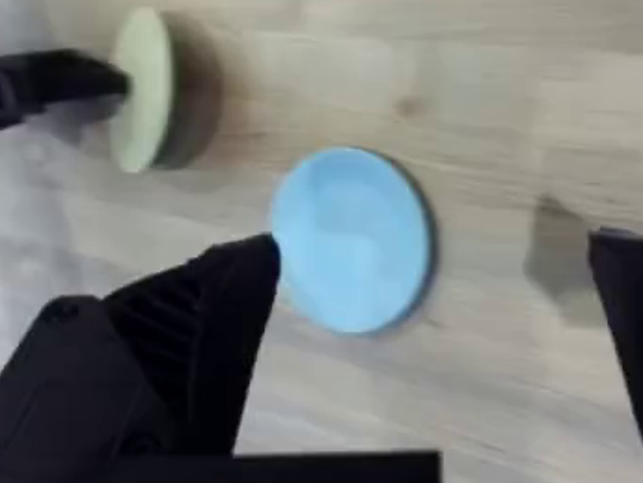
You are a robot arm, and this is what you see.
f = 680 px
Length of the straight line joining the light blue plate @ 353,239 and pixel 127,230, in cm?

Just about 20.3 cm.

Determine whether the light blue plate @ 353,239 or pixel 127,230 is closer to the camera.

It's the light blue plate @ 353,239.

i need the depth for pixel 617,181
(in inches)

13.2 in.

